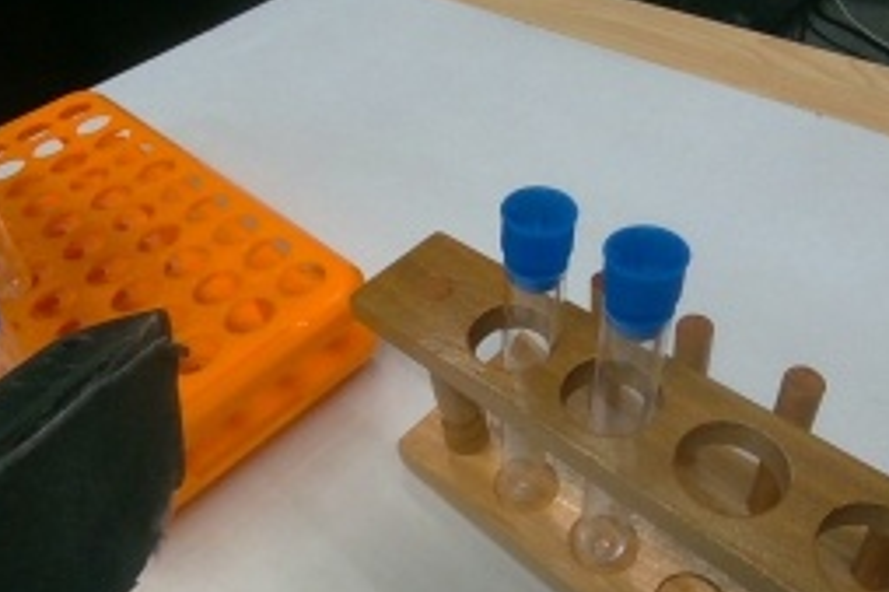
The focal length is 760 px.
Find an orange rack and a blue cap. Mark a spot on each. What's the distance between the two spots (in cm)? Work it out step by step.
Orange rack: at (141, 232), depth: about 30.3 cm
Blue cap: at (537, 208), depth: about 16.1 cm
Difference in the image plane: about 14.6 cm
Depth difference = 30.3 - 16.1 = 14.2 cm
Distance = sqrt(difference in the image plane^2 + depth difference^2) = sqrt(14.6^2 + 14.2^2) = 20.4 cm
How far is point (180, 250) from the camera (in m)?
0.291
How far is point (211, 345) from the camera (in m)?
0.257
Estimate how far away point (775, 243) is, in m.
0.322
